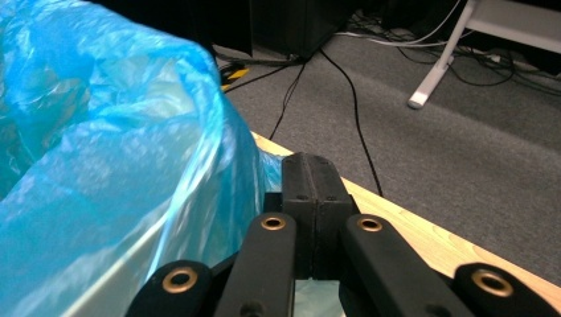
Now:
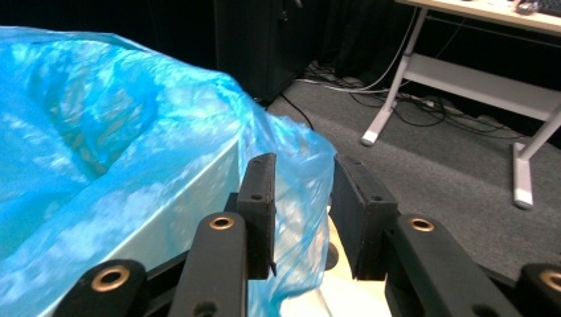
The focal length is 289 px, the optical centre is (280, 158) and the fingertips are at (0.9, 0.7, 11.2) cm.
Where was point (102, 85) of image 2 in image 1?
[21, 54]
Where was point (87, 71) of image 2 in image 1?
[3, 32]
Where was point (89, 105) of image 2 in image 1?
[10, 85]
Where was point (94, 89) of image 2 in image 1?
[15, 60]
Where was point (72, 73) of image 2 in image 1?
out of view
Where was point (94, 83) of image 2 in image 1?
[15, 51]
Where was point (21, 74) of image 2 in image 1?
out of view
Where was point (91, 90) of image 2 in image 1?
[12, 62]
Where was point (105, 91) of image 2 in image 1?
[25, 65]
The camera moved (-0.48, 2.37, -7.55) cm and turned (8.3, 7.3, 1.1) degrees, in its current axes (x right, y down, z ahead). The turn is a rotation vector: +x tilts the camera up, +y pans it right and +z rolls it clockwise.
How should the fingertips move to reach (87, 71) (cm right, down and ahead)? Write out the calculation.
Match in image 1: (3, 32)
Lens distortion: small
With the camera's turn undone = (3, 32) rotated by (-8.3, -7.3, -1.1) degrees = (-61, 71)
Disparity in x = -61 - 87 = -148 px
Pixels from centre = -61 - 280 = -341 px
Depth = (focal length * move right - pixels from centre * move ahead) / disparity = (289 * (-0.48) - (-341) * (-7.55)) / (-148) = (-138.72 - 2574.55) / (-148) = -2713.27 / (-148) = 18.3 cm
Right of the camera = (x - centre x) * depth / focal length = (87 - 280) * 18.3 / 289 = -12.2 cm
Down from the camera = (y - centre y) * depth / focal length = (71 - 158) * 18.3 / 289 = -5.5 cm
Offset = (right, down, depth) - fingertips = (-12.2, -5.5, 18.3) - (0.9, 0.7, 11.2) = (-13.1, -6.2, 7.1) cm
Between the fingers? no
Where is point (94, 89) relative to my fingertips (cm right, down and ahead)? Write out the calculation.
Match in image 1: (15, 60)
Lens distortion: small
With the camera's turn undone = (15, 60) rotated by (-8.3, -7.3, -1.1) degrees = (-51, 101)
Disparity in x = -51 - 94 = -145 px
Pixels from centre = -51 - 280 = -331 px
Depth = (focal length * move right - pixels from centre * move ahead) / disparity = (289 * (-0.48) - (-331) * (-7.55)) / (-145) = (-138.72 - 2499.05) / (-145) = -2637.77 / (-145) = 18.2 cm
Right of the camera = (x - centre x) * depth / focal length = (94 - 280) * 18.2 / 289 = -11.7 cm
Down from the camera = (y - centre y) * depth / focal length = (89 - 158) * 18.2 / 289 = -4.3 cm
Offset = (right, down, depth) - fingertips = (-11.7, -4.3, 18.2) - (0.9, 0.7, 11.2) = (-12.6, -5.0, 7.0) cm
Between the fingers? no
